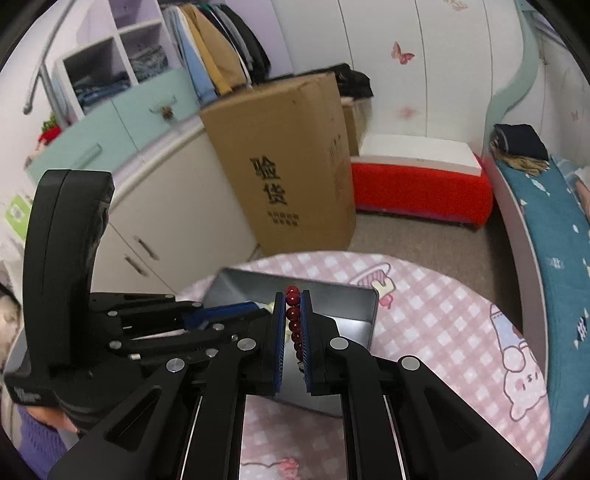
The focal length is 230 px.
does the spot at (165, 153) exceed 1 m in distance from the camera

No

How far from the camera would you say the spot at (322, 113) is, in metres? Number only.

0.641

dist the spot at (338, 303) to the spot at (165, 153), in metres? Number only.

0.780

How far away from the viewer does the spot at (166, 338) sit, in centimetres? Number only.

9.9

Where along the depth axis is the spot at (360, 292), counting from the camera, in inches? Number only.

6.5

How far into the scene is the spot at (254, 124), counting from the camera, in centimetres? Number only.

66.9

